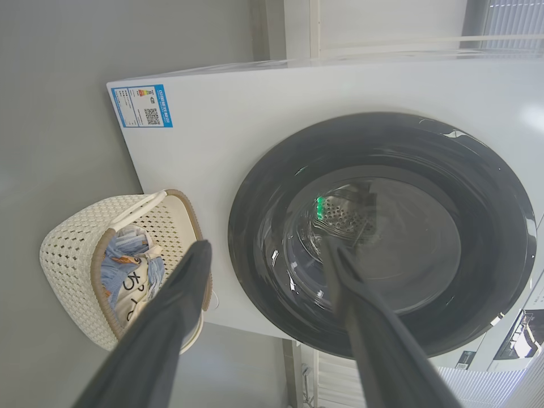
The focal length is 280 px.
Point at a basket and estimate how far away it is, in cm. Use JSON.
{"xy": [73, 276], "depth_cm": 34.8}
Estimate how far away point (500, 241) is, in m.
0.39
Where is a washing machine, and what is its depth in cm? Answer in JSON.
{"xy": [446, 157], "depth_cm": 34.4}
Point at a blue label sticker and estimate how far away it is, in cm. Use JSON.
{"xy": [141, 102], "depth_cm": 43.4}
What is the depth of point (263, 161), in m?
0.40
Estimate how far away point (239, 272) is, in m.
0.52
